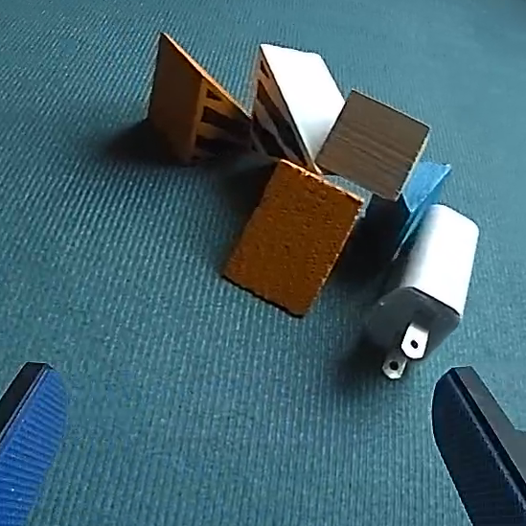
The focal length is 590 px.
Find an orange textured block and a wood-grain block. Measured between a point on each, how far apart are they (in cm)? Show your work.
Orange textured block: at (293, 235), depth: about 18.2 cm
Wood-grain block: at (373, 148), depth: about 18.6 cm
Gap in the image plane: about 3.8 cm
Depth gap = 18.6 - 18.2 = 0.4 cm
Straight-line distance = sqrt(gap in the image plane^2 + depth gap^2) = sqrt(3.8^2 + 0.4^2) = 3.8 cm
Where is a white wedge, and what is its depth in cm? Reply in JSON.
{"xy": [293, 100], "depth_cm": 20.0}
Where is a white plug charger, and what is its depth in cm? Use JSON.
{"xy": [420, 293], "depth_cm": 16.0}
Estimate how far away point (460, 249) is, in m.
0.176
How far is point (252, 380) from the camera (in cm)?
16.3
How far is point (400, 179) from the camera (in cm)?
18.3
